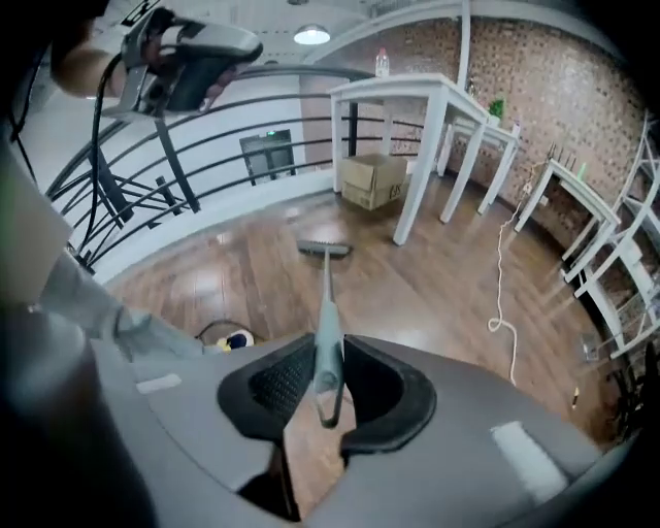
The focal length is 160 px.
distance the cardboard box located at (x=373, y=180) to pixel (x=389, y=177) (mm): 166
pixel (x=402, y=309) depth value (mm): 570
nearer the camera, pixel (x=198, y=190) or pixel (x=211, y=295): pixel (x=211, y=295)
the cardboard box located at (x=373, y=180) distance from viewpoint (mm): 863
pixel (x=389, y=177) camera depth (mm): 937
